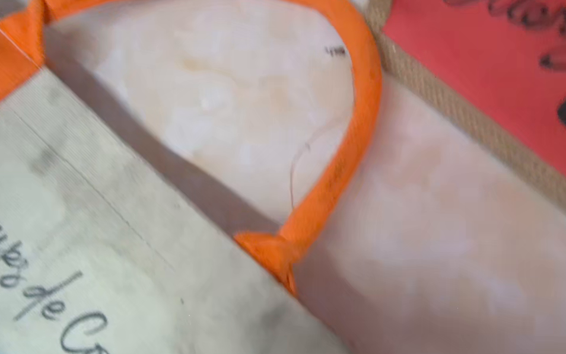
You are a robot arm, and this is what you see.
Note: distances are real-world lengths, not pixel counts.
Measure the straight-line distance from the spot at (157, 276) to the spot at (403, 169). Somewhere around 5in.
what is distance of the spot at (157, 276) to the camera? Depth: 7in.
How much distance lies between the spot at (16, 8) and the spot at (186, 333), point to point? I'd say 9in.
